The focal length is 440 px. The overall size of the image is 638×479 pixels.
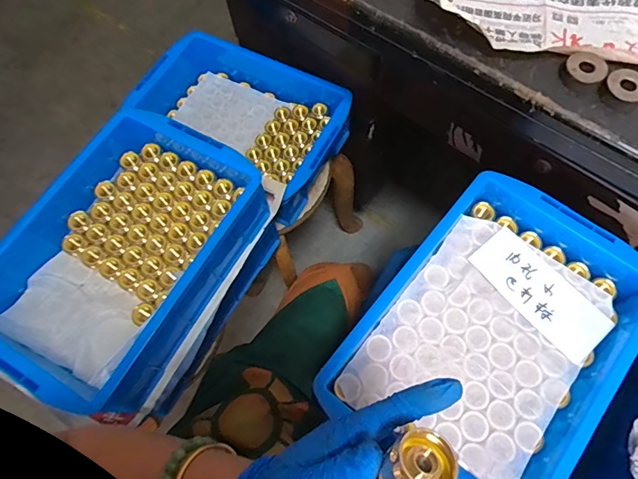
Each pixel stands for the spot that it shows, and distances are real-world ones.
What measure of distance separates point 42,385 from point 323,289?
1.163 feet

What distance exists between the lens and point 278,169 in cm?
73.5

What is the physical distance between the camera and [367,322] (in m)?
0.47

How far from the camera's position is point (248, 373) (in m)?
0.54

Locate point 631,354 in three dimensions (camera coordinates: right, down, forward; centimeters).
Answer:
(32.2, 11.8, 44.2)

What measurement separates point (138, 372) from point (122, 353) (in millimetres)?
97

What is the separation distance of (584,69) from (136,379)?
0.62 metres

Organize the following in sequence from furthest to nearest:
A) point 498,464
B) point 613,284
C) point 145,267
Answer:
point 145,267, point 613,284, point 498,464

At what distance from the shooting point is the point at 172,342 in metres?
0.58

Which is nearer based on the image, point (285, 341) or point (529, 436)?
point (529, 436)

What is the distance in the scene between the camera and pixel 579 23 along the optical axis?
47.7 centimetres

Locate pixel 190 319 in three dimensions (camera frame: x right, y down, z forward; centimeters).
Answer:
(-17.3, 10.8, 59.3)

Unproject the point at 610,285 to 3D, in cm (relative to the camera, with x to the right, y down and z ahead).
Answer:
(34.2, 5.3, 50.3)

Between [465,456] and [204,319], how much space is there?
1.184 feet

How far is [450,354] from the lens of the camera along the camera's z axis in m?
0.49

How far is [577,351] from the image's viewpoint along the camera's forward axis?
48.1cm

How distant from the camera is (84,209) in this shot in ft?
2.03

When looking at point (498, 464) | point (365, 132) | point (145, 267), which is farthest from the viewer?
point (365, 132)

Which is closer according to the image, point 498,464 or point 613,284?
point 498,464

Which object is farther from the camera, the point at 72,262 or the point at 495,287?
the point at 72,262

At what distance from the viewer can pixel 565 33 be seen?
18.59 inches

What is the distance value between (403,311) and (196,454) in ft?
0.91

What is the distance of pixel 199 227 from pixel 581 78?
1.568 ft
